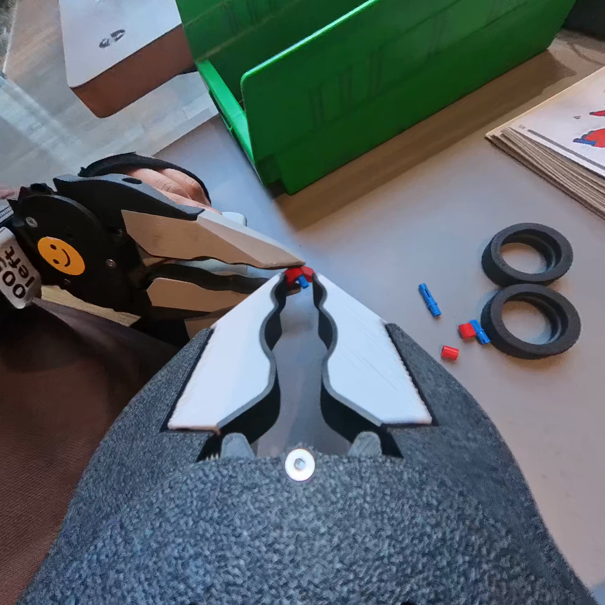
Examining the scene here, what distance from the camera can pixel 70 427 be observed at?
0.169 metres

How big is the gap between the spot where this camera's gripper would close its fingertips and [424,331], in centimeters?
8.8

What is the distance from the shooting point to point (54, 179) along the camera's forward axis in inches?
5.06

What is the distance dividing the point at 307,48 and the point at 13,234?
19.6 centimetres

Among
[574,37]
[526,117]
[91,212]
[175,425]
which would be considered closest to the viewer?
[175,425]

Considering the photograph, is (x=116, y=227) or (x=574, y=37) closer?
(x=116, y=227)

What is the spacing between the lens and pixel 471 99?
0.749ft

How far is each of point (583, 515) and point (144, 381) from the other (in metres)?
0.300

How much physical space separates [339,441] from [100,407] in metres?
0.176

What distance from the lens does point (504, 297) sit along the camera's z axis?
14.9 cm

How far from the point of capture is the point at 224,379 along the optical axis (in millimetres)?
74

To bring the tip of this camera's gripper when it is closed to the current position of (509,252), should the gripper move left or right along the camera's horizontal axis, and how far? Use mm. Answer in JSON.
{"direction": "right", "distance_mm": 140}

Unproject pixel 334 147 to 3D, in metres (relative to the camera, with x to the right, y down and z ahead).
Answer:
(0.027, -0.130, 0.213)

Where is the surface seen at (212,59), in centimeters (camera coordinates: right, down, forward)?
(-9.8, -26.6, 27.8)

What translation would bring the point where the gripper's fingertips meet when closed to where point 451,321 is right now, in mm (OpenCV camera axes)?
(97, 26, 12)

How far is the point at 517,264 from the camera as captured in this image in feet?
0.549

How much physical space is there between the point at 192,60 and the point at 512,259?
1.235 ft

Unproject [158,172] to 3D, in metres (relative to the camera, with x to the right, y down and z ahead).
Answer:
(-0.103, -0.093, 0.182)

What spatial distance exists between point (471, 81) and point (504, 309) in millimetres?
205

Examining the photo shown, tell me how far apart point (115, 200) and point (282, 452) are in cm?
17.3

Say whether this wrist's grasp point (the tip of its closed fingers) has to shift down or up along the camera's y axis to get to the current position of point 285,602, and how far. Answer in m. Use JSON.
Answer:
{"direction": "down", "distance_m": 0.057}

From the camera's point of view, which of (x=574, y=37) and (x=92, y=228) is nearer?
(x=92, y=228)

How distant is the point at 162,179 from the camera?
0.565 ft

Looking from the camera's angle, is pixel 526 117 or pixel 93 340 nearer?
pixel 526 117

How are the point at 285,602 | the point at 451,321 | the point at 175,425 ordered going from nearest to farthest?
the point at 285,602, the point at 175,425, the point at 451,321

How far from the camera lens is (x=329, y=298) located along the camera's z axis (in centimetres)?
11.3

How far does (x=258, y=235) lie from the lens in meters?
0.148
